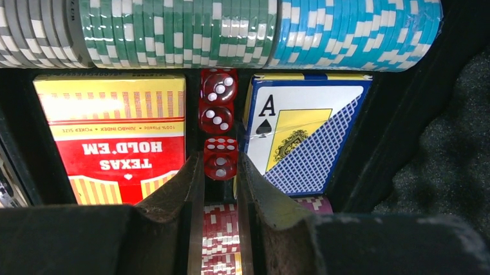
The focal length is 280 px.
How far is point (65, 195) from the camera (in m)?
0.161
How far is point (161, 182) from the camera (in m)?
0.167
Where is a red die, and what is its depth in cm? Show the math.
Pixel: (221, 152)
Edge pixels: (220, 136), (220, 180)
Apparent span = 180 - 136 = 44 px
Real span ≈ 2.2 cm
Distance = focal length * real span / apparent span = 280 * 2.2 / 44 = 14.0 cm
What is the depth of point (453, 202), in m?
0.147
